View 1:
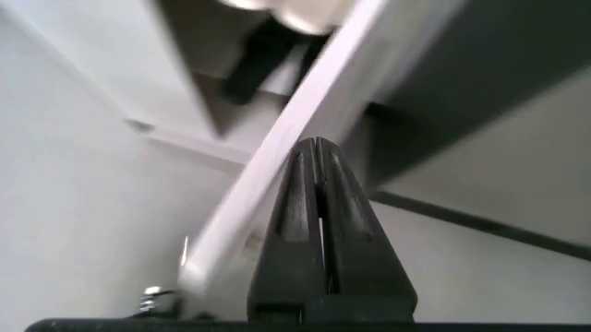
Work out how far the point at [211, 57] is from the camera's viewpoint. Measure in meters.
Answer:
It's about 0.653 m away.
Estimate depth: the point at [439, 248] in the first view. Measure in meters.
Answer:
Somewhere near 0.985 m.
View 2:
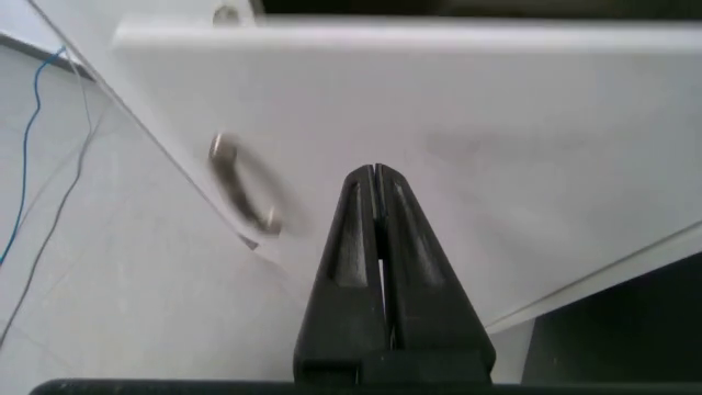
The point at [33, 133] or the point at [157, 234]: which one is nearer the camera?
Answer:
Pretty sure it's the point at [157, 234].
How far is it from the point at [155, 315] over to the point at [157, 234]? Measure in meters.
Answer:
Around 0.225 m.
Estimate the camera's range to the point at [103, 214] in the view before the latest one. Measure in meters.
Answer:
Approximately 0.940 m.
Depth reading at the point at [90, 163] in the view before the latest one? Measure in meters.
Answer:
It's about 0.949 m away.
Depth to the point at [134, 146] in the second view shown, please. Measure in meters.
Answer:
Depth: 1.170 m.
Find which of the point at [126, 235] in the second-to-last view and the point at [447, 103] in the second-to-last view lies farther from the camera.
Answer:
the point at [126, 235] in the second-to-last view
